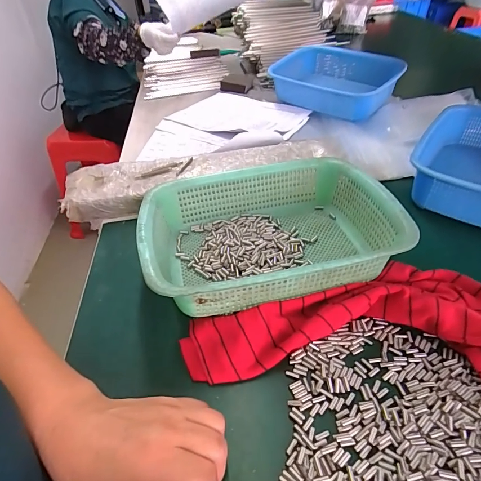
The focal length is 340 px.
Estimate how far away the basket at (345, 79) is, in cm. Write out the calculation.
Edges: (268, 70), (392, 93)
Actual size: about 31.6 cm
Apparent size = sqrt((392 - 268)^2 + (93 - 70)^2) = 126 px
Depth = focal length * actual size / apparent size = 340 * 31.6 / 126 = 85.3 cm
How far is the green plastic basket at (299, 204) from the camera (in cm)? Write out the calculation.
Edges: (139, 261), (411, 216)
Actual size: about 34.9 cm
Apparent size = sqrt((411 - 139)^2 + (261 - 216)^2) = 276 px
Depth = focal length * actual size / apparent size = 340 * 34.9 / 276 = 43.0 cm
